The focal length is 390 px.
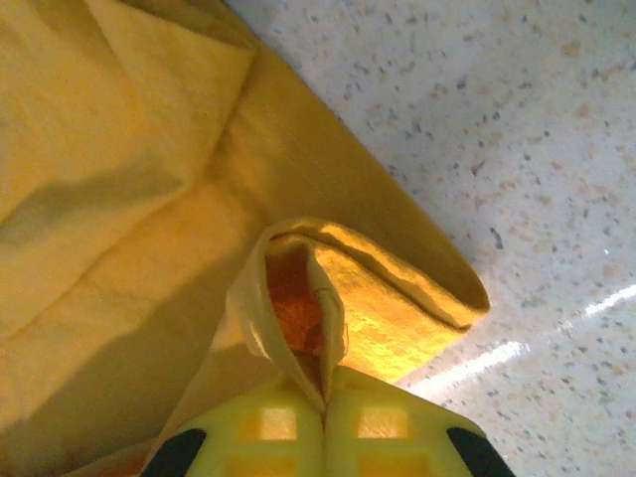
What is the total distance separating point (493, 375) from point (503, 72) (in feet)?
0.336

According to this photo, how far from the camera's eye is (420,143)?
124mm

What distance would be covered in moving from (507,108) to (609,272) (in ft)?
0.197

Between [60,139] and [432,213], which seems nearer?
[432,213]

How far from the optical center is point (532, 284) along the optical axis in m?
0.127

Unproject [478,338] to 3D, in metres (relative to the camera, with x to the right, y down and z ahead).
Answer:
(0.057, 0.034, 0.138)

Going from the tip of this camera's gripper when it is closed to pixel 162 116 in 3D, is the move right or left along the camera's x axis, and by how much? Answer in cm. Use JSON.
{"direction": "left", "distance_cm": 5.0}

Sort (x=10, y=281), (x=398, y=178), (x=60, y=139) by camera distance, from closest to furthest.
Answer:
(x=398, y=178) → (x=60, y=139) → (x=10, y=281)

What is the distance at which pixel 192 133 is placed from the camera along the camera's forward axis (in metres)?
0.125

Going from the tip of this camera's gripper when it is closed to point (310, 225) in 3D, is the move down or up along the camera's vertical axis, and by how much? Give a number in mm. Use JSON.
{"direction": "up", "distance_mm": 40}

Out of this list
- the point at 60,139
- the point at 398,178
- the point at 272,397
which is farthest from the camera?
the point at 60,139

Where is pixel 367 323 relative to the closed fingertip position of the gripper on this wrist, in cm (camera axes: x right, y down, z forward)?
(1.5, -0.6, 4.4)

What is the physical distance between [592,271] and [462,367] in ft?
0.178

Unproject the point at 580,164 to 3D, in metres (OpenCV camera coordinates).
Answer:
(0.077, -0.023, 0.113)

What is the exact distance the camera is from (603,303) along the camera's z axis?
123 mm

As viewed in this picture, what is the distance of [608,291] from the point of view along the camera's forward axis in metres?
0.121

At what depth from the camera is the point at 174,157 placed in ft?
0.426

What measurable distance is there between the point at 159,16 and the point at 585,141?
0.416 feet

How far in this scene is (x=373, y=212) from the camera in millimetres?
133

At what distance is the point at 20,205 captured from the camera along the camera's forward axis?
6.63 inches

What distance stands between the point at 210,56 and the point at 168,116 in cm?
2.3

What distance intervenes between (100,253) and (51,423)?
132mm

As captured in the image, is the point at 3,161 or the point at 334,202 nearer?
the point at 334,202

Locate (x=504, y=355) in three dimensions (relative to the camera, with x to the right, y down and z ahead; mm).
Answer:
(66, 40, 137)

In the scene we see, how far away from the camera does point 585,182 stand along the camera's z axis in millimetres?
114

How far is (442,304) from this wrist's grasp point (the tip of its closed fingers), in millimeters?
54

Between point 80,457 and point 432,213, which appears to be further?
point 80,457
